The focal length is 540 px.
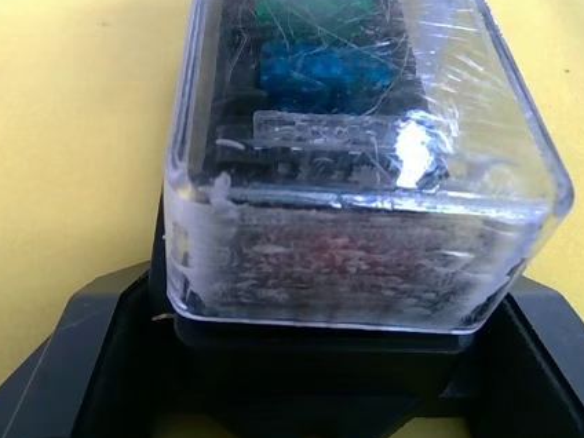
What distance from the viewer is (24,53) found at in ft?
0.472

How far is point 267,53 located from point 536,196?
0.039 metres

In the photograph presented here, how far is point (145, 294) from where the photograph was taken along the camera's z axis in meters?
0.074

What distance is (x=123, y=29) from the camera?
0.153 m

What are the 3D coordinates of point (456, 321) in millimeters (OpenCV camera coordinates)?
(19, 12, 65)

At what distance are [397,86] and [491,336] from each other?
3.6cm

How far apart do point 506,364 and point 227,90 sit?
5.0 cm

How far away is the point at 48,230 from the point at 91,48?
0.064 metres

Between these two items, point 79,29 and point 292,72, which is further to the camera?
point 79,29

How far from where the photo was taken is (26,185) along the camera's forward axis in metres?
0.113

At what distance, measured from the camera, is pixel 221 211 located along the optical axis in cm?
5.3

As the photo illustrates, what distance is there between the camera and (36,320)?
93 mm

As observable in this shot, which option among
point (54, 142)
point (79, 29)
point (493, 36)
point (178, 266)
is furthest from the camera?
point (79, 29)

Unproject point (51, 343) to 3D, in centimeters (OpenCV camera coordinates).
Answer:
(-2.9, 1.5, 6.2)

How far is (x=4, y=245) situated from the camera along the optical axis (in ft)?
0.337

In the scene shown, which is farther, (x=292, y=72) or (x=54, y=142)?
(x=54, y=142)

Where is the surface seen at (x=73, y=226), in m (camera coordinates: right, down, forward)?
(-0.044, 0.001, 0.107)

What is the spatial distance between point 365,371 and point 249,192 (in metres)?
0.031

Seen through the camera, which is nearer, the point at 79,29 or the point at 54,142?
the point at 54,142

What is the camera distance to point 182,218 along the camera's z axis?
5.4cm

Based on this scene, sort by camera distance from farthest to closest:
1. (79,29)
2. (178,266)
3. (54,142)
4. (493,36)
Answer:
(79,29) → (54,142) → (493,36) → (178,266)

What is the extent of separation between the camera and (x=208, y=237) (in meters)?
0.055

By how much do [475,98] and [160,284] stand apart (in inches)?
1.89
